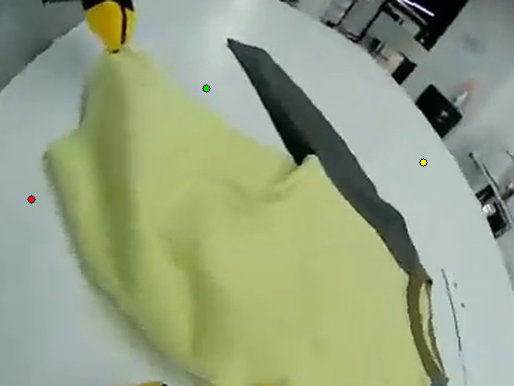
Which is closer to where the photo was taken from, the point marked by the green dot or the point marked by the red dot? the point marked by the red dot
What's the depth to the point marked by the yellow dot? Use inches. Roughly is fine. 26 in
